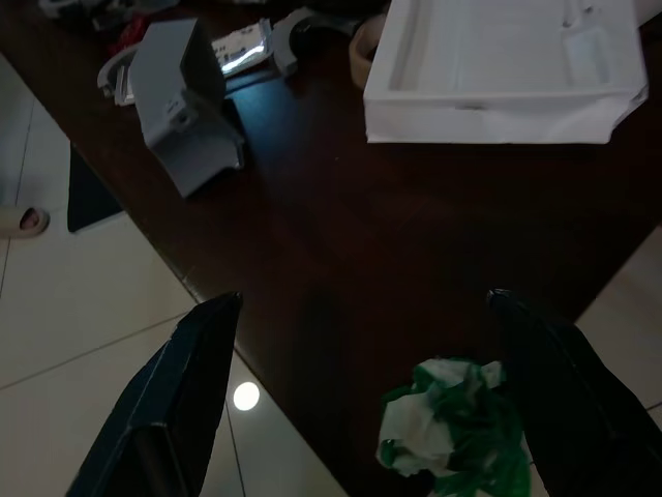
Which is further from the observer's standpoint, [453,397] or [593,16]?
[593,16]

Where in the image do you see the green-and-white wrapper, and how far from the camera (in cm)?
[449, 431], 11.6 cm

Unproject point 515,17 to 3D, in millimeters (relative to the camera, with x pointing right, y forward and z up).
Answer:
(79, 179, 97)

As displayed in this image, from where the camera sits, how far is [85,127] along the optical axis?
275 mm

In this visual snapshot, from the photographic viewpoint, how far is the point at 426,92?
0.162m

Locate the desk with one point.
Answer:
(341,238)

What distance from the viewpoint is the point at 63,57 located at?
14.06 inches

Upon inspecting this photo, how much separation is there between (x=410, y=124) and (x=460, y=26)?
53mm

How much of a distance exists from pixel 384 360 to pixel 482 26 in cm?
14.7

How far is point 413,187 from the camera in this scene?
0.633ft

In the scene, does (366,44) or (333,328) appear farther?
(366,44)

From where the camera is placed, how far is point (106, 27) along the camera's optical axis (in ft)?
1.162

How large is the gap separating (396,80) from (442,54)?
23 millimetres

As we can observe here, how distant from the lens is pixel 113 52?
0.332 meters

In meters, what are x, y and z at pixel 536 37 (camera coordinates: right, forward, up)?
(0.082, 0.167, 0.082)

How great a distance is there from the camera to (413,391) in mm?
130

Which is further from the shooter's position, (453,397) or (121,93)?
(121,93)

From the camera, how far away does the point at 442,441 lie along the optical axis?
115 millimetres

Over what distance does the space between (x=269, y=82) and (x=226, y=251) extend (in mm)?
129
